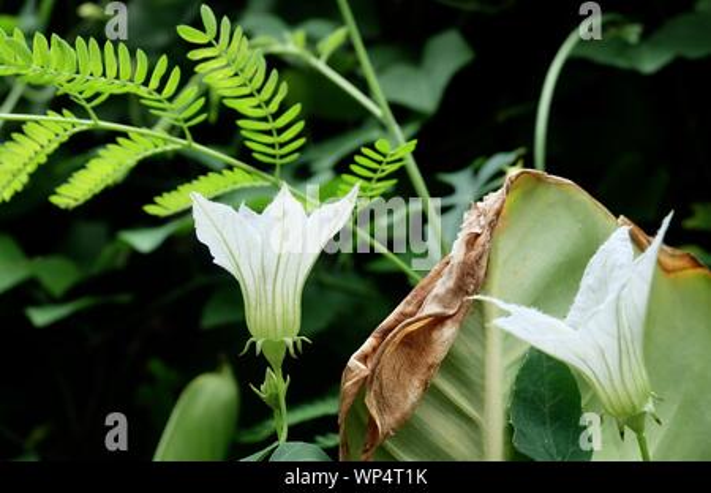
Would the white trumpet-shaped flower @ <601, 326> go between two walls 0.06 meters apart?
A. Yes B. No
A

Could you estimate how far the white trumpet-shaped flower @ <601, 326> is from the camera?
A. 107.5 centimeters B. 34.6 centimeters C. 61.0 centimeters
B

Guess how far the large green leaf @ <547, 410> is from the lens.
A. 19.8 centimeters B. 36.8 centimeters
B

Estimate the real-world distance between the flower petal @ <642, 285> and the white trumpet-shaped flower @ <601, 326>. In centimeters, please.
1.2 centimeters.

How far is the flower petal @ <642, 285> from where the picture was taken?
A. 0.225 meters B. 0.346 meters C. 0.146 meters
B

